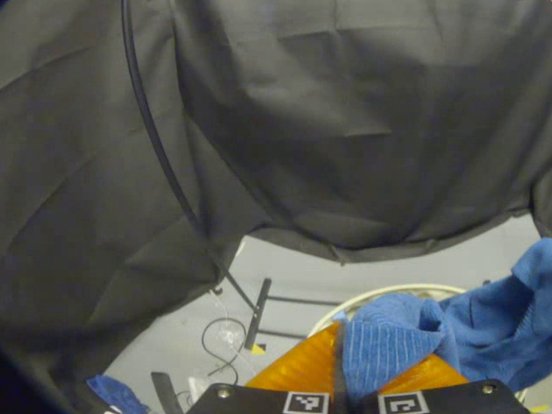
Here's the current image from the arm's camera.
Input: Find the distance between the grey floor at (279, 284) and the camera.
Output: 109.2cm
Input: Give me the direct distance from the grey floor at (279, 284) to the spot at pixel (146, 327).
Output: 71.9cm
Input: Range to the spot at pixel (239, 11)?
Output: 68.1cm
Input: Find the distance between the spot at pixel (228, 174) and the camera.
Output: 109.1cm
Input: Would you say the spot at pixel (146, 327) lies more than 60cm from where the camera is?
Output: Yes
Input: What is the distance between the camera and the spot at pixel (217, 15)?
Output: 70.3cm
